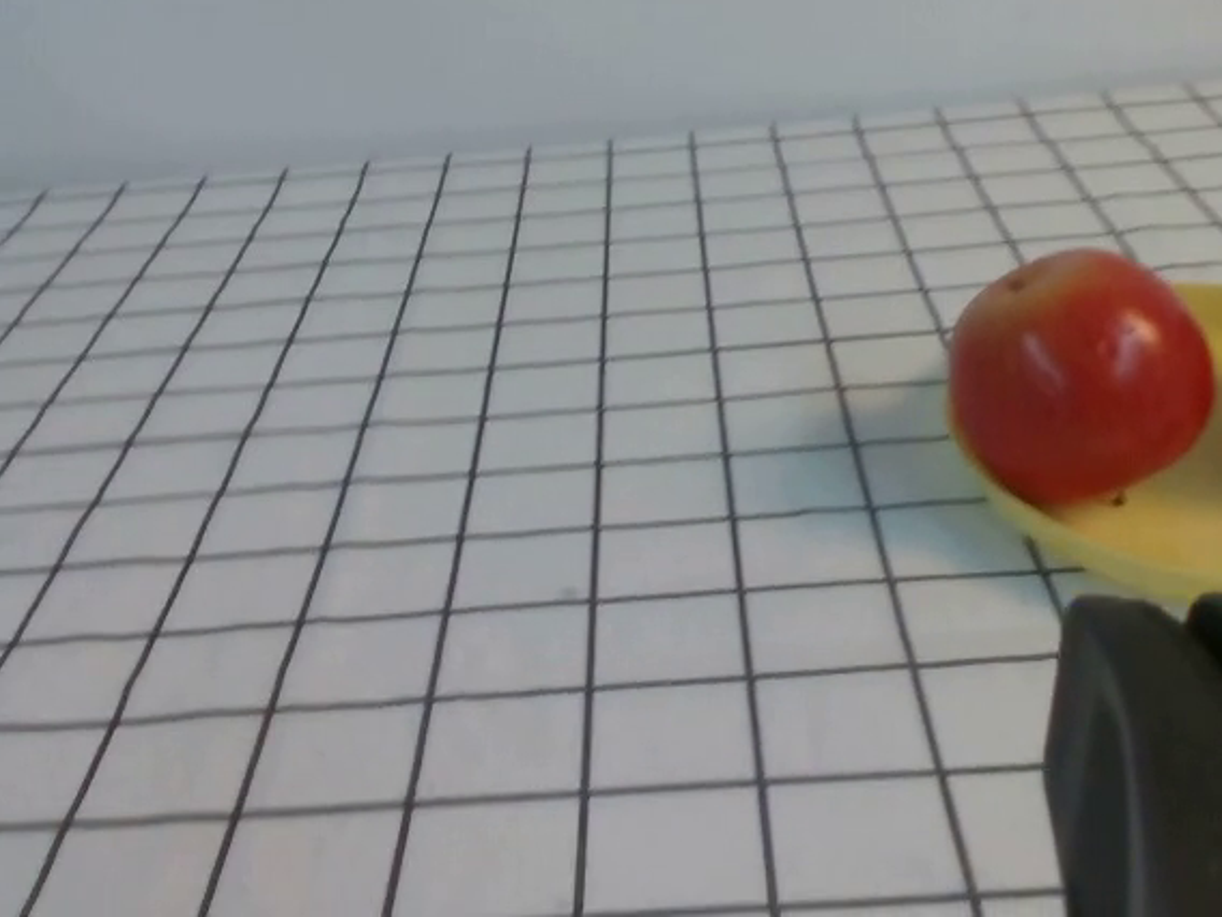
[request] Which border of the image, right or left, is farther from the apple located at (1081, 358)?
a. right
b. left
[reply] b
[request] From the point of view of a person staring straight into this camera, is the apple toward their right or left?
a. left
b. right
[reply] a
